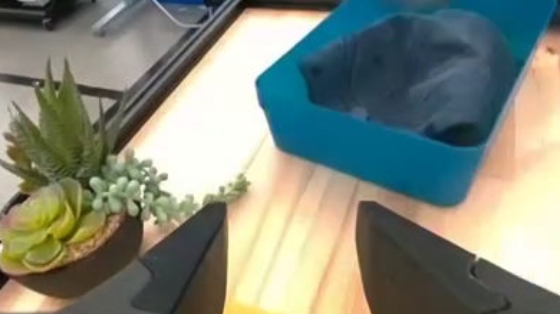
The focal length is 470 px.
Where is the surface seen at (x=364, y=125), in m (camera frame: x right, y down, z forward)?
(0.060, -0.023, 0.340)

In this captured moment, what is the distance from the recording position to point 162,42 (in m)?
2.527

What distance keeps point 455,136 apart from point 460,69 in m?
0.056

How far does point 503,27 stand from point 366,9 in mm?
144

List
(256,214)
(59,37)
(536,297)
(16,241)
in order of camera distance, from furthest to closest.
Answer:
(59,37) → (256,214) → (16,241) → (536,297)

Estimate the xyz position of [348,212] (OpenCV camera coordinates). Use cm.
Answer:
(5.2, 4.3, 36.2)

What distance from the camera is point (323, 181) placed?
38.9cm

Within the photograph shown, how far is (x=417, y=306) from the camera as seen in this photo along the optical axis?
77 millimetres

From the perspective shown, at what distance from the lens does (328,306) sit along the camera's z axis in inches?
12.04

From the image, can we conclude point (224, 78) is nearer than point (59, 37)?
Yes

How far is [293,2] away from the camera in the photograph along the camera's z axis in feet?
2.093

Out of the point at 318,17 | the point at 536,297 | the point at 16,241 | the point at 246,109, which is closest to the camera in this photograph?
the point at 536,297

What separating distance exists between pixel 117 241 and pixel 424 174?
0.217 metres

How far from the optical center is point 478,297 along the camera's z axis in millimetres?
64

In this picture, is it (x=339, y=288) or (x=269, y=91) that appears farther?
(x=269, y=91)

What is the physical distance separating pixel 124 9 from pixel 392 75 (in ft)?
9.092

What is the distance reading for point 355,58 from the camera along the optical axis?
1.283 feet

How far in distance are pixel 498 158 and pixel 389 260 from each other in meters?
0.343

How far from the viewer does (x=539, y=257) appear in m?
0.319

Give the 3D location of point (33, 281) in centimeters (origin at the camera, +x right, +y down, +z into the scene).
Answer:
(-15.3, 7.8, 28.0)

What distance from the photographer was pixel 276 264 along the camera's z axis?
33.3 cm

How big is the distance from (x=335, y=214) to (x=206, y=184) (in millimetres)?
114

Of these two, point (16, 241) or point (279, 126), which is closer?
point (16, 241)
